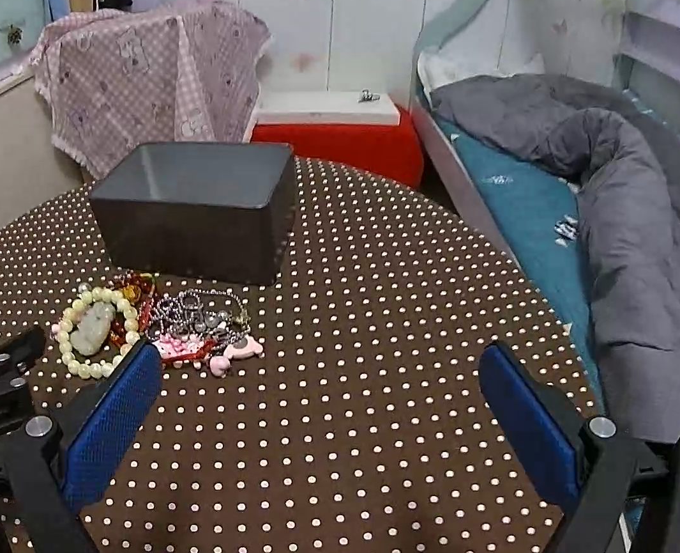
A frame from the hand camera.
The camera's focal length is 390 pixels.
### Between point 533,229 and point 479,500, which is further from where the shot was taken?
point 533,229

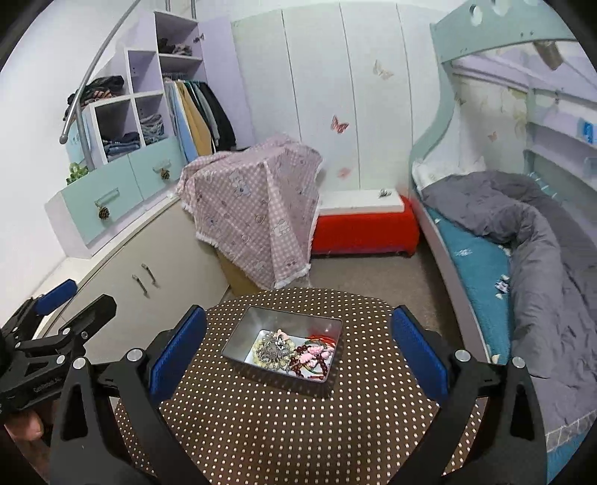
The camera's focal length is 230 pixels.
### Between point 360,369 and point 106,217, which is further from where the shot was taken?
point 106,217

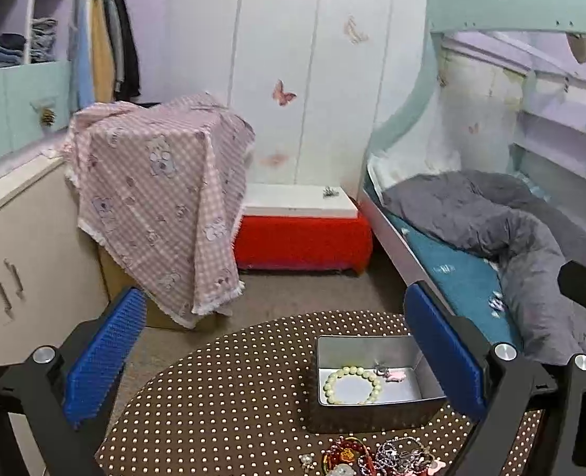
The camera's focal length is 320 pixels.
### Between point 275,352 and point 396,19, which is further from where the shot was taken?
point 396,19

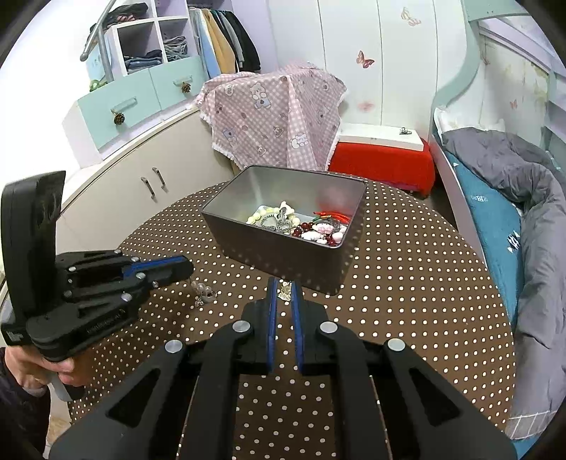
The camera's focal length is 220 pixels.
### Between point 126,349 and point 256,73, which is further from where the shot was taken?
point 256,73

